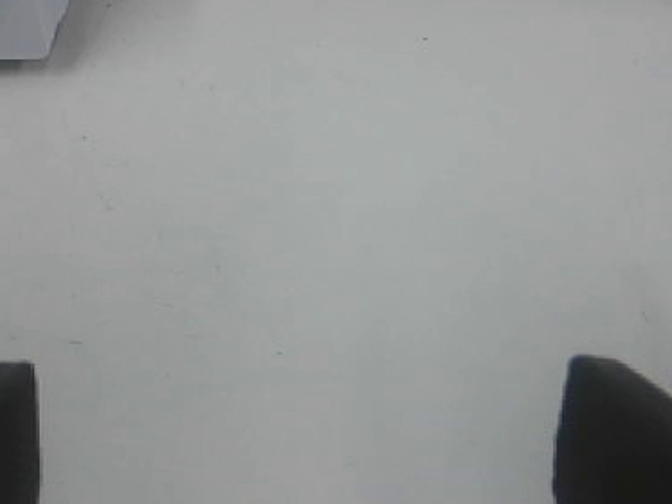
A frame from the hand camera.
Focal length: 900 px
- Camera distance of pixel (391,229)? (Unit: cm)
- 45.5 centimetres
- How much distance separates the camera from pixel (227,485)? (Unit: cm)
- 37.0 centimetres
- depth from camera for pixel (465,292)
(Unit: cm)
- 43.3 centimetres
